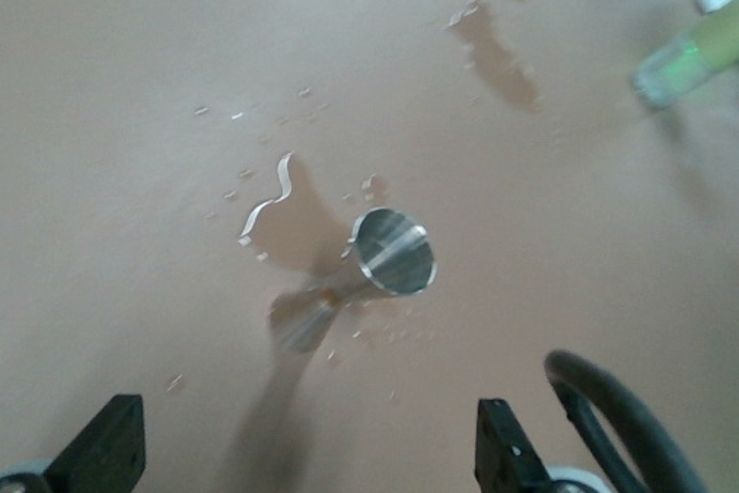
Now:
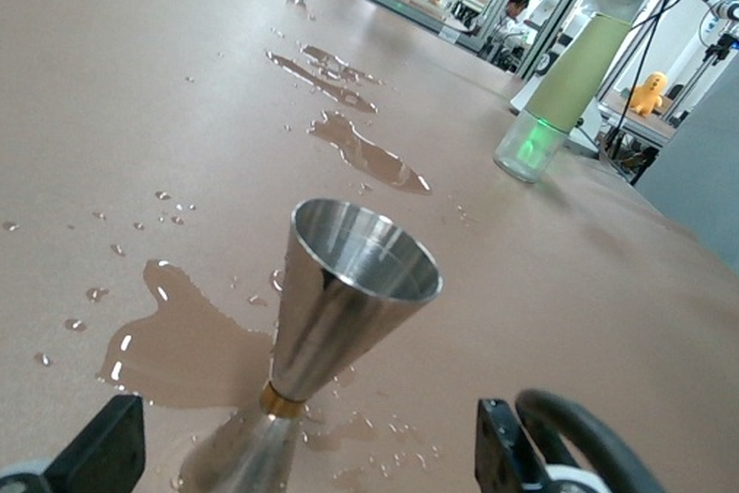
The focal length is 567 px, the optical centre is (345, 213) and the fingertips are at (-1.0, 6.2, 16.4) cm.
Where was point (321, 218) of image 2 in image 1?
[370, 224]
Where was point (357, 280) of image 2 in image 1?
[376, 273]
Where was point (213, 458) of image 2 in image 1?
[291, 308]
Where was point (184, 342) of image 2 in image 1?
[294, 221]
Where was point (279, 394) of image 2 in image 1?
[334, 295]
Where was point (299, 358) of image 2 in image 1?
[345, 290]
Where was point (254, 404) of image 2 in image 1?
[319, 292]
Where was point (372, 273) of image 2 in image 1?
[393, 264]
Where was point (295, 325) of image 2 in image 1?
[344, 280]
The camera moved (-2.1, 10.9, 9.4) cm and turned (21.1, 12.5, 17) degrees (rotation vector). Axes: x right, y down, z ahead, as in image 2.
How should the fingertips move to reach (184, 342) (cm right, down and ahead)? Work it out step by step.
Same point in image 1: (294, 221)
Lens distortion: small
With the camera's turn undone = (294, 221) rotated by (-21.1, -12.5, -17) degrees = (194, 482)
Disparity in y = 482 - 342 = 140 px
Pixels from centre = 482 - 213 = 269 px
Depth = (focal length × move down - pixels from centre × move ahead) / disparity = (567 × 10.9 - 269 × 9.4) / 140 = (6180.3 - 2528.6) / 140 = 3651.7 / 140 = 26.1 cm
Right of the camera = (x - centre x) × depth / focal length = (184 - 345) × 26.1 / 567 = -7.4 cm
Down from the camera = (y - centre y) × depth / focal length = (342 - 213) × 26.1 / 567 = 5.9 cm
From the fingertips = (right, down, depth) - fingertips = (-7.4, 5.9, 26.1) - (-1.0, 6.2, 16.4) = (-6.4, -0.3, 9.7) cm
If I closed now, would that point be between the fingertips? no
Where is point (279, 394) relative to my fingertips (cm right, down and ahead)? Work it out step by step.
Same point in image 1: (334, 295)
Lens distortion: small
With the camera's turn undone = (334, 295) rotated by (-21.1, -12.5, -17) degrees = (262, 554)
Disparity in y = 554 - 394 = 160 px
Pixels from centre = 554 - 213 = 341 px
Depth = (focal length × move down - pixels from centre × move ahead) / disparity = (567 × 10.9 - 341 × 9.4) / 160 = (6180.3 - 3205.4) / 160 = 2974.9 / 160 = 18.6 cm
Right of the camera = (x - centre x) × depth / focal length = (279 - 345) × 18.6 / 567 = -2.2 cm
Down from the camera = (y - centre y) × depth / focal length = (394 - 213) × 18.6 / 567 = 5.9 cm
From the fingertips = (right, down, depth) - fingertips = (-2.2, 5.9, 18.6) - (-1.0, 6.2, 16.4) = (-1.2, -0.3, 2.2) cm
If I closed now, would that point be between the fingertips? no
